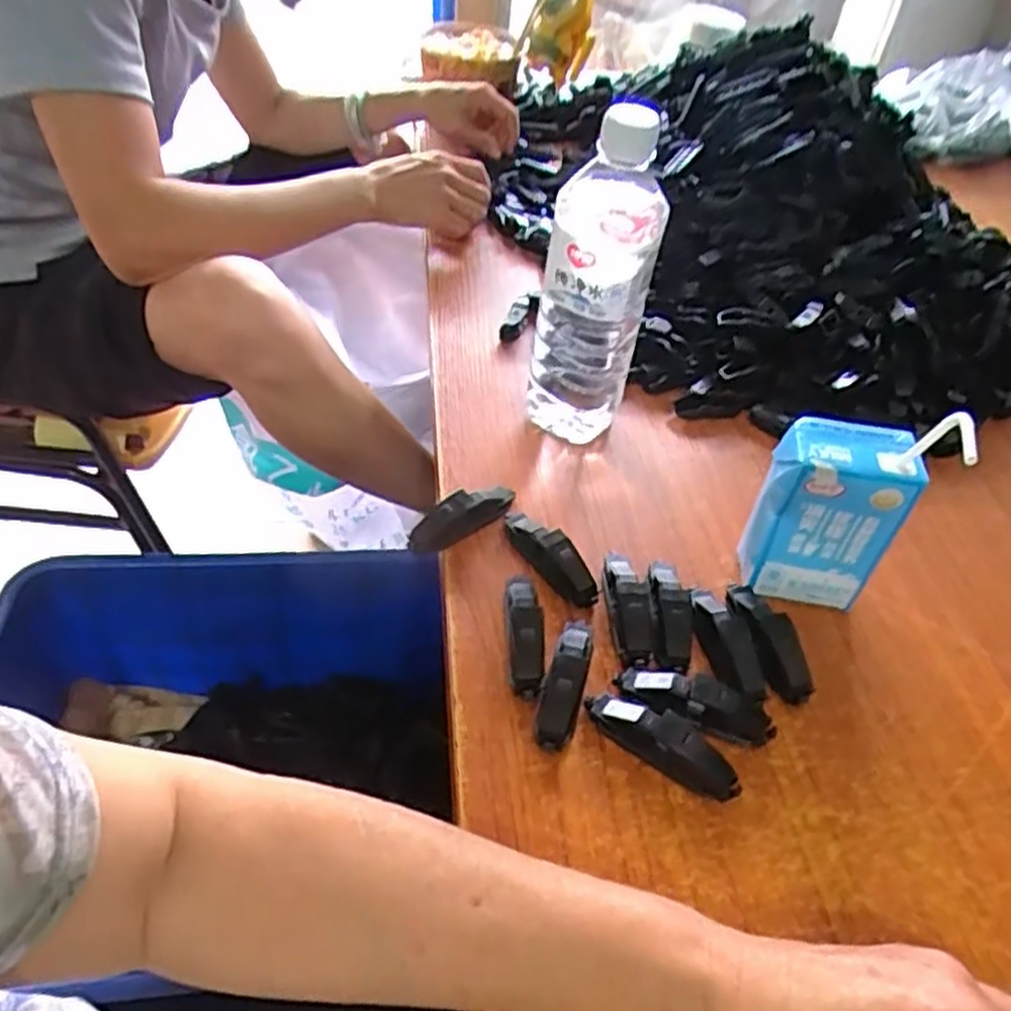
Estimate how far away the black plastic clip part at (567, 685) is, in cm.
41.1
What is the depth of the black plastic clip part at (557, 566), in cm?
47.3
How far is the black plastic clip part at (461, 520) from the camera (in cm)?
48.8
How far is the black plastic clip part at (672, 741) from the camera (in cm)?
39.0
